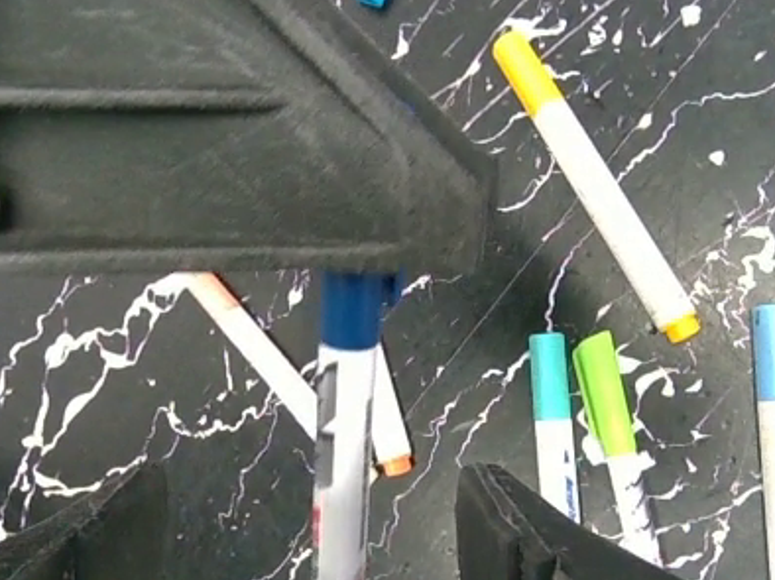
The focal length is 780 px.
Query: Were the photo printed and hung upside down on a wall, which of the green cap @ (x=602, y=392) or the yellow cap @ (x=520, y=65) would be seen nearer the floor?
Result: the yellow cap
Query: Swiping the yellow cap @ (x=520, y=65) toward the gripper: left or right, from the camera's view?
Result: left
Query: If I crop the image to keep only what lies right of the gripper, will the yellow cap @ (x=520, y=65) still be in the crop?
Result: yes
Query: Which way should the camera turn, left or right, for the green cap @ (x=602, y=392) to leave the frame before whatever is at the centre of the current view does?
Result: left
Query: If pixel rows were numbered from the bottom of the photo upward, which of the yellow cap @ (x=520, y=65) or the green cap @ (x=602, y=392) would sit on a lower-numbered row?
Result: the green cap
